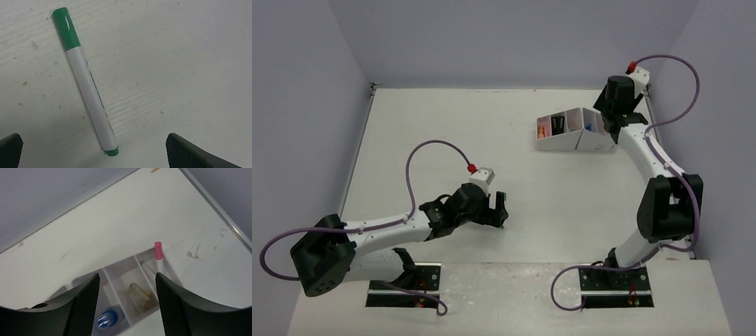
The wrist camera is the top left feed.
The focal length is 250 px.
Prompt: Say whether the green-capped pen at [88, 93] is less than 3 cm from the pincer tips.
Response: no

